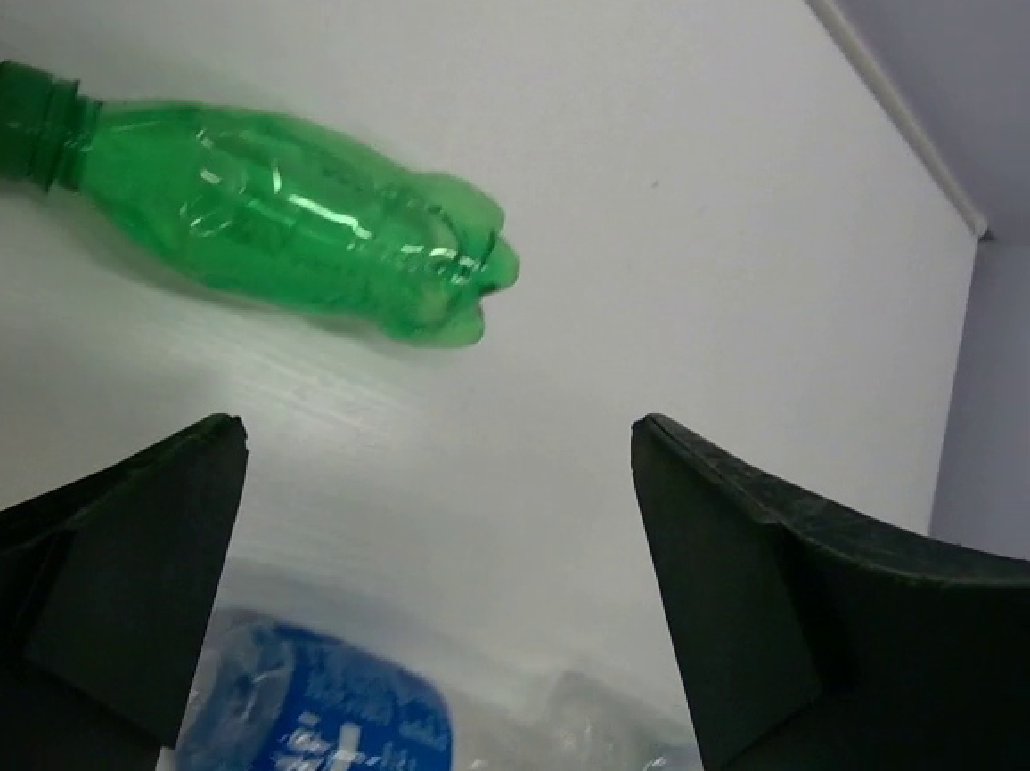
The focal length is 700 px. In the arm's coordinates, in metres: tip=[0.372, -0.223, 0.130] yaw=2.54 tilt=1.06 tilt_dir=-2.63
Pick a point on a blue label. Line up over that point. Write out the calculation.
Blue label: pixel (359, 713)
Spot straight below the gripper: (238, 405)
Gap right in the picture: about 0.016 m
Gap up in the picture: about -0.091 m
Picture right, in the arm's axes = (cos(yaw), sin(yaw)) = (cos(2.54), sin(2.54)) = (-0.824, 0.566)
Picture up, in the arm's axes = (-sin(yaw), cos(yaw)) = (-0.566, -0.824)
Move = gap right * picture right + gap up * picture up = 0.016 * (-0.824, 0.566) + (-0.091) * (-0.566, -0.824) = (0.038, 0.084) m
Target = tip + move = (0.372, -0.223) + (0.038, 0.084) = (0.410, -0.139) m
Length of the move = sqrt(0.038^2 + 0.084^2) = 0.092 m
Lined up to begin with (within 0.02 m)? 0.092 >= 0.02, so no
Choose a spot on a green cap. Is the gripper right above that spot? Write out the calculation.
Green cap: pixel (22, 125)
Spot straight below the gripper: (238, 405)
Gap right in the picture: about -0.068 m
Gap up in the picture: about 0.075 m
Picture right, in the arm's axes = (cos(yaw), sin(yaw)) = (cos(2.54), sin(2.54)) = (-0.824, 0.566)
Picture up, in the arm's axes = (-sin(yaw), cos(yaw)) = (-0.566, -0.824)
Move = gap right * picture right + gap up * picture up = -0.068 * (-0.824, 0.566) + 0.075 * (-0.566, -0.824) = (0.014, -0.100) m
Target = tip + move = (0.372, -0.223) + (0.014, -0.100) = (0.386, -0.323) m
Length of the move = sqrt(0.014^2 + (-0.100)^2) = 0.101 m
Lined up (within 0.02 m)? 0.101 >= 0.02, so no
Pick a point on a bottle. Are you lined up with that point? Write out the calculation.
Bottle: pixel (271, 209)
Spot straight below the gripper: (238, 405)
Gap right in the picture: about -0.007 m (as if seen from straight overhead; perspective puts the point's pixel right of the landing spot)
Gap up in the picture: about 0.060 m
Picture right, in the arm's axes = (cos(yaw), sin(yaw)) = (cos(2.54), sin(2.54)) = (-0.824, 0.566)
Picture up, in the arm's axes = (-sin(yaw), cos(yaw)) = (-0.566, -0.824)
Move = gap right * picture right + gap up * picture up = -0.007 * (-0.824, 0.566) + 0.060 * (-0.566, -0.824) = (-0.028, -0.053) m
Target = tip + move = (0.372, -0.223) + (-0.028, -0.053) = (0.344, -0.276) m
Length of the move = sqrt((-0.028)^2 + (-0.053)^2) = 0.060 m
Lined up (within 0.02 m)? 0.060 >= 0.02, so no
